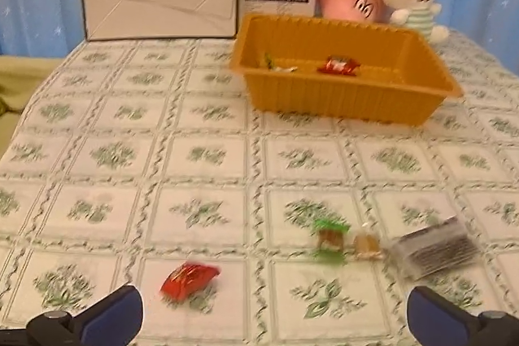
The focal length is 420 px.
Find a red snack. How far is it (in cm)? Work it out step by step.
Position in the image: (190, 278)
Edge pixels: (169, 298), (204, 264)
Apparent size = √((204 − 169)² + (298 − 264)²) = 49 px
Real size ≈ 3.6 cm
Depth = focal length × real size ÷ apparent size = 420 × 3.6 ÷ 49 = 30.9 cm
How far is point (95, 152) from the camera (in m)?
0.429
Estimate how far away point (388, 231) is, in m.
0.368
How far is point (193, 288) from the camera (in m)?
0.294
